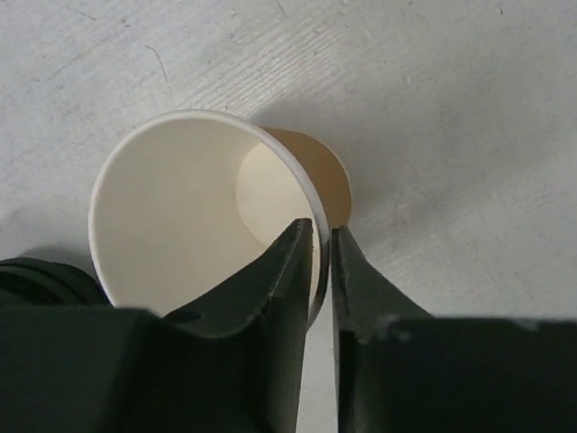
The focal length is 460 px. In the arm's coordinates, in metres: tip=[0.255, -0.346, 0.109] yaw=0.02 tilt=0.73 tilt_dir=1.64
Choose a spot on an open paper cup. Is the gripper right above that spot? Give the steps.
Open paper cup: pixel (199, 210)
Going straight down, the gripper lands at: (332, 196)
Error right in the picture ≈ -0.061 m
Error up in the picture ≈ -0.006 m
Picture right, in the arm's axes = (cos(yaw), sin(yaw)) = (cos(0.02), sin(0.02)) = (1.000, 0.020)
Picture up, in the arm's axes = (-sin(yaw), cos(yaw)) = (-0.020, 1.000)
Move = error right × picture right + error up × picture up = -0.061 × (1.000, 0.020) + (-0.006) × (-0.020, 1.000) = (-0.061, -0.007) m
Goal = tip + move = (0.255, -0.346) + (-0.061, -0.007) = (0.194, -0.353) m
Distance to move = √((-0.061)² + (-0.007)²) = 0.061 m
Lined up (within 0.02 m)? 0.061 ≥ 0.02, so no
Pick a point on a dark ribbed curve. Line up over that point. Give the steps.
Dark ribbed curve: pixel (19, 280)
Going straight down, the gripper lands at: (332, 196)
Error right in the picture ≈ -0.152 m
Error up in the picture ≈ -0.043 m
Picture right, in the arm's axes = (cos(yaw), sin(yaw)) = (cos(0.02), sin(0.02)) = (1.000, 0.020)
Picture up, in the arm's axes = (-sin(yaw), cos(yaw)) = (-0.020, 1.000)
Move = error right × picture right + error up × picture up = -0.152 × (1.000, 0.020) + (-0.043) × (-0.020, 1.000) = (-0.151, -0.046) m
Goal = tip + move = (0.255, -0.346) + (-0.151, -0.046) = (0.104, -0.392) m
Distance to move = √((-0.151)² + (-0.046)²) = 0.158 m
Lined up before the move (within 0.02 m)? 0.158 ≥ 0.02, so no
